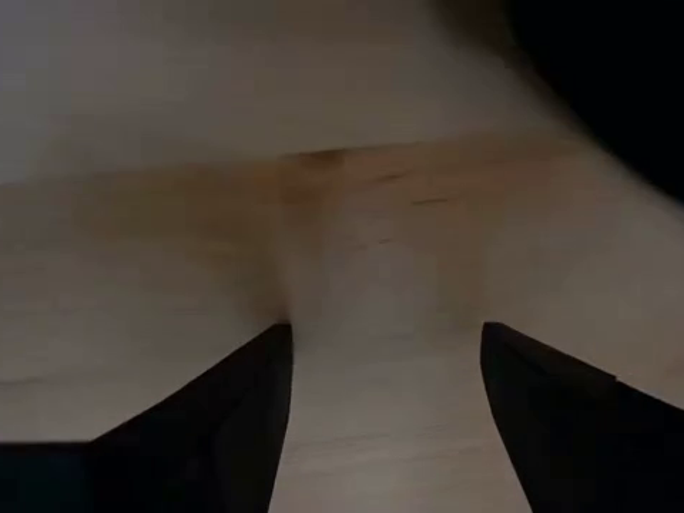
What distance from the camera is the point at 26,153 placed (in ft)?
0.311

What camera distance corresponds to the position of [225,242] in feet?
0.357

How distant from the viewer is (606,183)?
0.358ft

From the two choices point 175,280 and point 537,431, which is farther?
point 175,280

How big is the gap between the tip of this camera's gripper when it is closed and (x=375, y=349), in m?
0.020

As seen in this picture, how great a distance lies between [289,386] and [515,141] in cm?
7.4

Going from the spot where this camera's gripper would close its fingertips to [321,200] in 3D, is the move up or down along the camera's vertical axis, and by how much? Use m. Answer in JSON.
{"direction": "up", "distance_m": 0.033}

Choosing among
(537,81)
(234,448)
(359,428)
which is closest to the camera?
(234,448)

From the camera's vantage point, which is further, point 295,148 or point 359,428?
point 359,428

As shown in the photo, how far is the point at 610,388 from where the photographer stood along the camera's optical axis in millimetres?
69

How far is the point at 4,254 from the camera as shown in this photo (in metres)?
0.105

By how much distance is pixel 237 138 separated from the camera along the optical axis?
0.097m

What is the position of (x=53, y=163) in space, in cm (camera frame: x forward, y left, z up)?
(9.6, 6.0, 1.9)

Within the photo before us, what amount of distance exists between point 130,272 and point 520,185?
0.095 meters

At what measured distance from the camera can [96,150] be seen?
9.6cm

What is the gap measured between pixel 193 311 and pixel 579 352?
4.37 inches

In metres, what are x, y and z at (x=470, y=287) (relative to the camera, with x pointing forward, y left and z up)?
(0.121, -0.034, -0.008)

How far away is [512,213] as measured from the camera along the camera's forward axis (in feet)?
0.366

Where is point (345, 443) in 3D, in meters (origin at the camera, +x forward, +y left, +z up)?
(0.143, -0.001, -0.058)

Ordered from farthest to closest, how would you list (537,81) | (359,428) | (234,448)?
(359,428) > (537,81) > (234,448)

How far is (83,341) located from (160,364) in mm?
20

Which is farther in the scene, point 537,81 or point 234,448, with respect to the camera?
point 537,81

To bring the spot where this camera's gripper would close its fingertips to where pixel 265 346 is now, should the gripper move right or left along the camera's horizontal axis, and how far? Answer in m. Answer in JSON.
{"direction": "left", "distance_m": 0.026}

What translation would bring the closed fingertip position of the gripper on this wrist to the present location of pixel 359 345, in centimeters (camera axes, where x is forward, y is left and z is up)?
(1.7, 0.7, -0.4)

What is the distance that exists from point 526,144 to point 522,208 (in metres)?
0.016

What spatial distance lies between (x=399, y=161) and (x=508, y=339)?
44mm

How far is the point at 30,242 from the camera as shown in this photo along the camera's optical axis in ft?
0.342
